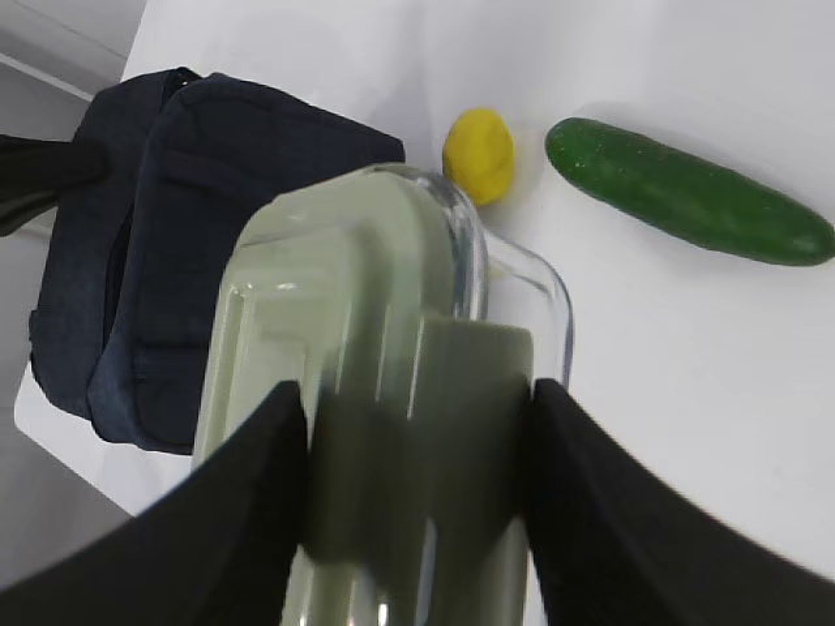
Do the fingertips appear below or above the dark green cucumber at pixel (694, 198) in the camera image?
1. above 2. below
2
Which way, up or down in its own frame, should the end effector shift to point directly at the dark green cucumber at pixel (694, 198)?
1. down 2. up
1
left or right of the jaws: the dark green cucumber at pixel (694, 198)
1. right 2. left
1
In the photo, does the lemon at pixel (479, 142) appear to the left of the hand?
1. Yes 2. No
2
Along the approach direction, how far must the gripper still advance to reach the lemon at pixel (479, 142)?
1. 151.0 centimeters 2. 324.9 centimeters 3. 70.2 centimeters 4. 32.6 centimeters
4
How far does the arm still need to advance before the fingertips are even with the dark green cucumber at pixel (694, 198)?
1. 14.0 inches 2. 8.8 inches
2
